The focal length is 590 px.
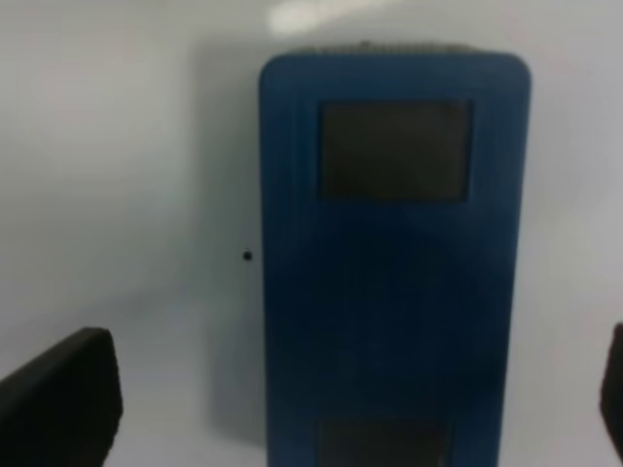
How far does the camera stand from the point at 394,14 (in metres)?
0.140

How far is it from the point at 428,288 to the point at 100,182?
0.283 feet

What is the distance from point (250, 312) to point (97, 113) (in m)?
0.063

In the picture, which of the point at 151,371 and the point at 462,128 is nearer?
the point at 462,128

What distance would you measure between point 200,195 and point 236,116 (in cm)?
2.2

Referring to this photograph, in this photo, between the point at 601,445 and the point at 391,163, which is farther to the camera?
the point at 601,445

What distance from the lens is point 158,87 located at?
0.146 m

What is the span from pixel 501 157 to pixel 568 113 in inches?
1.62

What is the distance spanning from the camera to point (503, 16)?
0.139 metres

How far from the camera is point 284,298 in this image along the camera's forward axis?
0.402ft

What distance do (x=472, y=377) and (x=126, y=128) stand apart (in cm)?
10.0

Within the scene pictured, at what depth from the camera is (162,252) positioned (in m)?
0.154

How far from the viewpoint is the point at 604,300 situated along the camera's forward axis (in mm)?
152

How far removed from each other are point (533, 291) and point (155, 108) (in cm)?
10.6

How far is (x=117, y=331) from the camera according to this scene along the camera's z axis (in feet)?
0.512

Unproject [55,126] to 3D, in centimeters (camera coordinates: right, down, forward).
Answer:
(-6.3, -2.6, 14.9)

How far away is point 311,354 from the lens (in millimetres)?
124

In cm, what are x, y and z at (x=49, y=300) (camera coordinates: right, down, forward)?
(-6.8, 1.8, 15.4)

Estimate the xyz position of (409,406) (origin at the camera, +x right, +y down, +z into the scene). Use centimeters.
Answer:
(2.1, 3.7, 12.5)

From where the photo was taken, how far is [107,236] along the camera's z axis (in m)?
0.153
